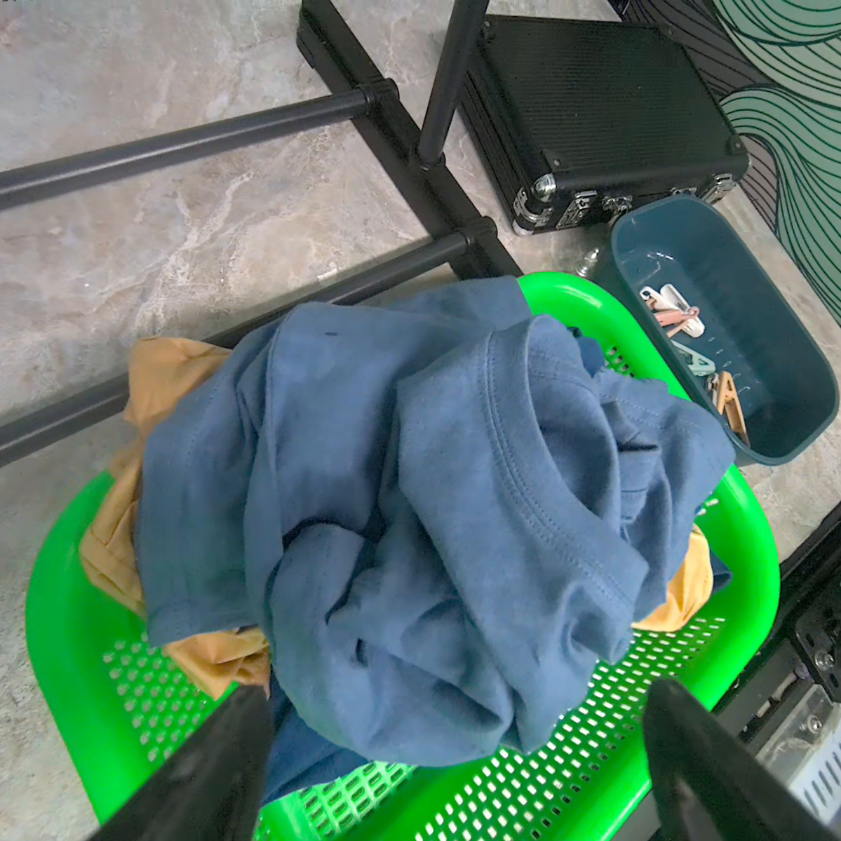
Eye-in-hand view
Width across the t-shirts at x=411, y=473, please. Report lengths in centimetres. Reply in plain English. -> The t-shirts at x=411, y=473 has a width of 20.7 cm.
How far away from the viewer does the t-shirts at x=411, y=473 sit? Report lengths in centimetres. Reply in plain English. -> The depth of the t-shirts at x=411, y=473 is 19.2 cm.
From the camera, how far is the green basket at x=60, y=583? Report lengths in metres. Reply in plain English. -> From the viewpoint of this photo, the green basket at x=60, y=583 is 0.203 m away.
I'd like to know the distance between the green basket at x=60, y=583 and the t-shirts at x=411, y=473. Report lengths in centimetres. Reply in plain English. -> The vector from the green basket at x=60, y=583 to the t-shirts at x=411, y=473 has a length of 15.9 cm.
